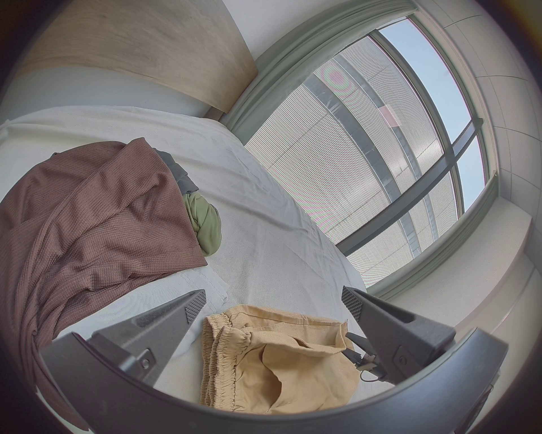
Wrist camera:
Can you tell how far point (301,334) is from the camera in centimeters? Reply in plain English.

Approximately 28.3 cm.

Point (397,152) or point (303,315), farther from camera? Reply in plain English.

Probably point (397,152).

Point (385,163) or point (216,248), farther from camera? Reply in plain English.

The farther one is point (385,163).

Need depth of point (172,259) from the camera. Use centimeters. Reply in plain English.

Approximately 16.5 cm.

